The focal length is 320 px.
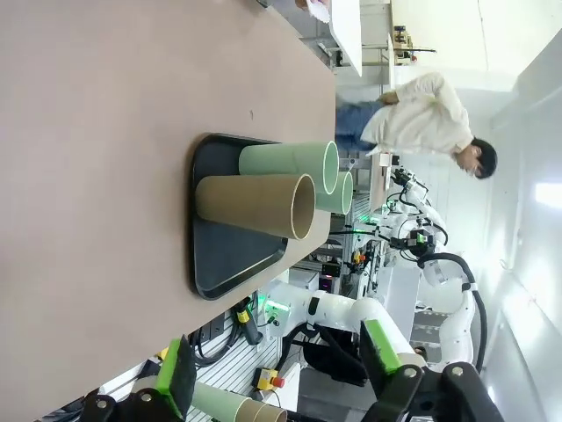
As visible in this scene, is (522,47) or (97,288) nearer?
(97,288)

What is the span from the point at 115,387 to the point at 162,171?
0.419 meters

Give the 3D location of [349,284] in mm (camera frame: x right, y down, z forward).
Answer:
(645, 639, 2876)

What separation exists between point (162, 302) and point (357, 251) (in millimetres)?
2178

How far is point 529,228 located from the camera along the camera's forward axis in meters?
3.007

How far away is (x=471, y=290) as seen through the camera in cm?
92.8

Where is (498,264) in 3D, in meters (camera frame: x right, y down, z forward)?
(3.139, 0.698, 3.809)

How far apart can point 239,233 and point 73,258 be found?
0.325m

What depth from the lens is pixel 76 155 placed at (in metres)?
0.269

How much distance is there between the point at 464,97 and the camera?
11.577 feet

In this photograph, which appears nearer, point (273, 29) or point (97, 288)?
point (97, 288)

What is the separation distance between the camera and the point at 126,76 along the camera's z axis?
1.007 feet

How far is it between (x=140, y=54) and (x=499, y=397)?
14.502 ft

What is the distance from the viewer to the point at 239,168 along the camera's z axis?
0.541 metres

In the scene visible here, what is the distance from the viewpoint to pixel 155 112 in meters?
0.360

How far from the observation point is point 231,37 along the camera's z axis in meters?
0.472

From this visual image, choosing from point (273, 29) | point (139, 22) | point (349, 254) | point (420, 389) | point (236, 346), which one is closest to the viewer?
point (420, 389)

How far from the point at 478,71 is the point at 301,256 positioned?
3959mm

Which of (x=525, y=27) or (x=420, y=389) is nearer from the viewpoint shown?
(x=420, y=389)

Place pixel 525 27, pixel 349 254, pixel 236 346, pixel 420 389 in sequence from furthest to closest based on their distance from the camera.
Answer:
pixel 525 27
pixel 349 254
pixel 236 346
pixel 420 389

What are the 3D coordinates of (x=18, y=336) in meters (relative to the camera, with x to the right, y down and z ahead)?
(-0.249, 0.114, 0.212)

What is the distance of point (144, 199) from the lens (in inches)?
14.23

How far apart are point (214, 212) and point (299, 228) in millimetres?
119
